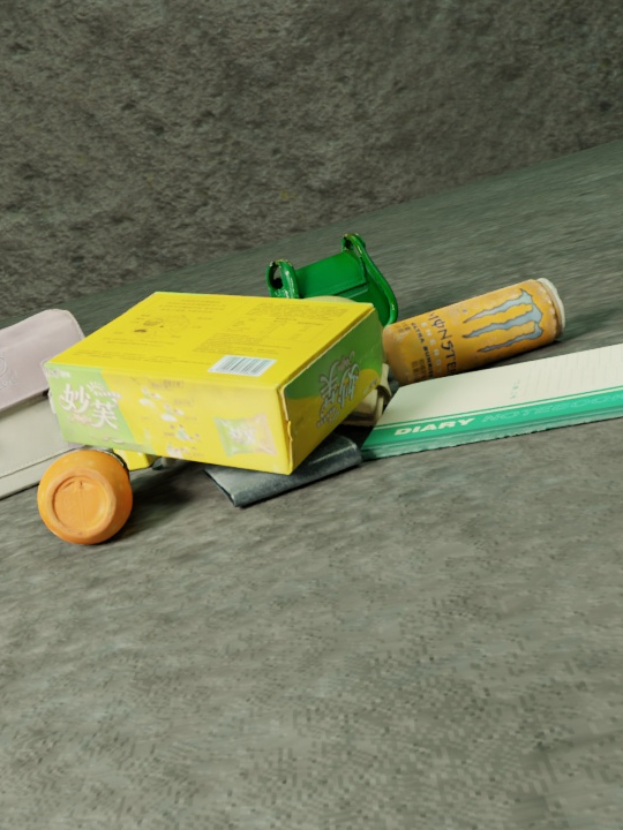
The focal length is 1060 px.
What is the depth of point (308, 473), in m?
0.774
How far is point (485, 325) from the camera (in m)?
0.879
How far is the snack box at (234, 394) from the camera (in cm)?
80.7
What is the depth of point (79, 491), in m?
0.763
